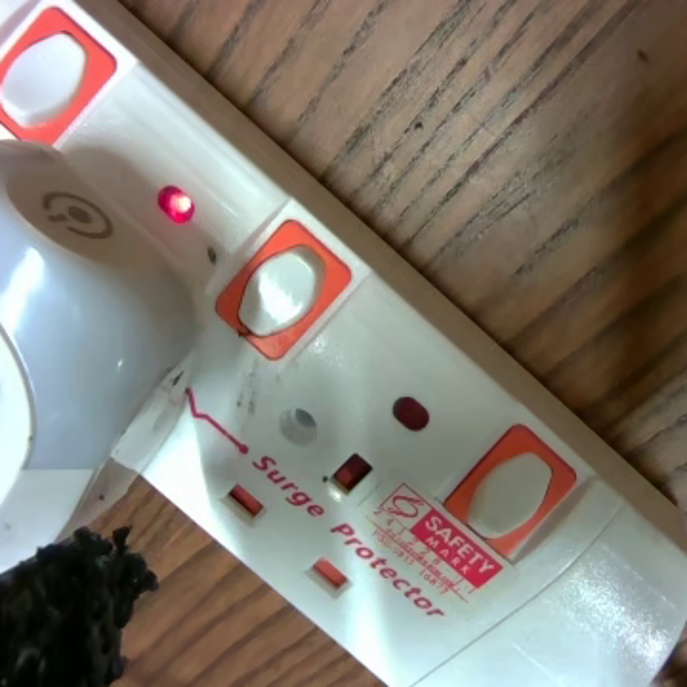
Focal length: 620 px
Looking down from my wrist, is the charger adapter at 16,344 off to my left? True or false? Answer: true
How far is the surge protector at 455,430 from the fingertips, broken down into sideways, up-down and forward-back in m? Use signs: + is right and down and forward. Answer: 0.005, -0.010, 0.023
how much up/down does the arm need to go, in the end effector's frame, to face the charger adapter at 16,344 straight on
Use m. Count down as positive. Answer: -0.038
